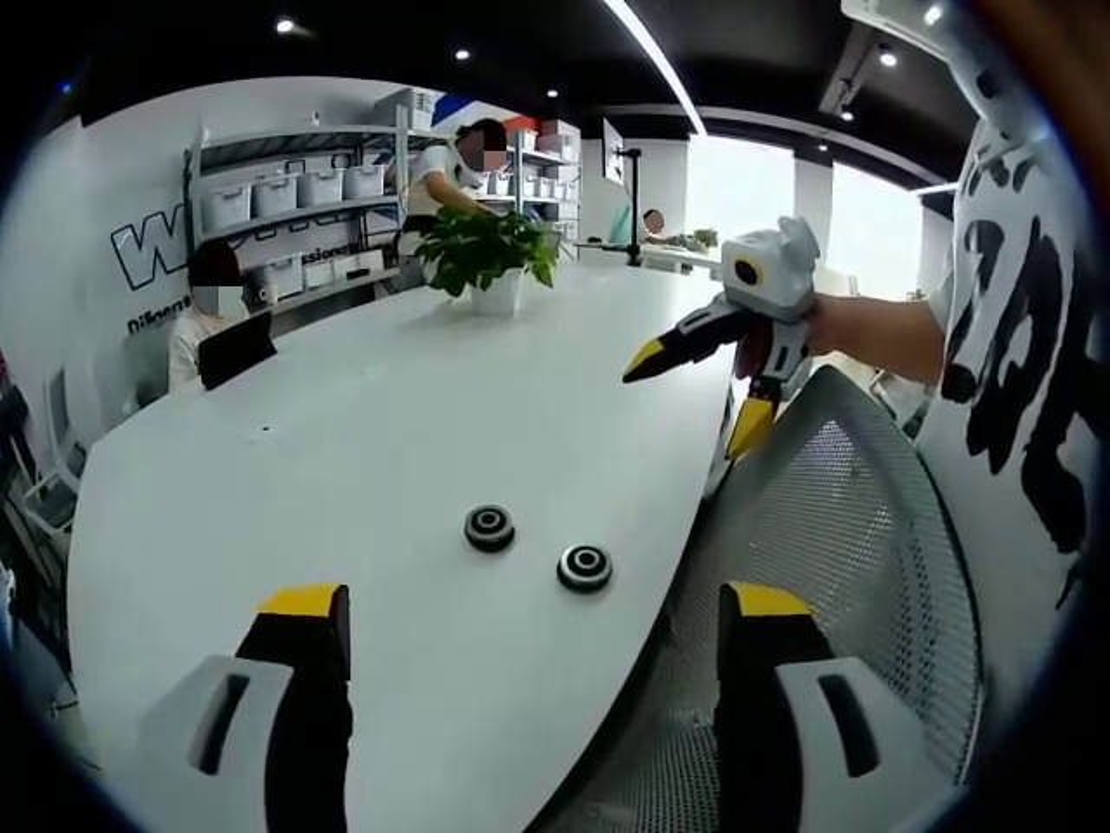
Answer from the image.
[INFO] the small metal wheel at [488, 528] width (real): 4.2 centimetres
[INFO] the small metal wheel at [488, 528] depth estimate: 30.3 centimetres
